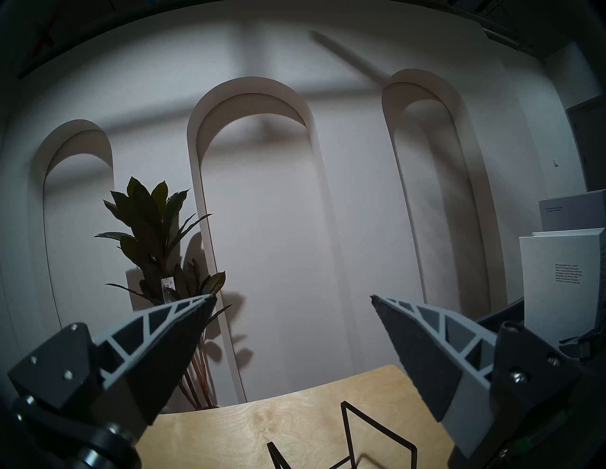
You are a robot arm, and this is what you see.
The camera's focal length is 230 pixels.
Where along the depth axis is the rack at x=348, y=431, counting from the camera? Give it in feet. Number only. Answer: 0.9
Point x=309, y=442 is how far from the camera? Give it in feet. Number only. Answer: 1.2
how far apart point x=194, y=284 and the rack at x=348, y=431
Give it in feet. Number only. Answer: 3.8
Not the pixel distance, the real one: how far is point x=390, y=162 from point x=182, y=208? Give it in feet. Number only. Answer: 4.4
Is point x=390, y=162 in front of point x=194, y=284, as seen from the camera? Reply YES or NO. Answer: NO
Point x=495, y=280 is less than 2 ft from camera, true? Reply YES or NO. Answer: NO
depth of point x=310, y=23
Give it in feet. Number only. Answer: 4.8
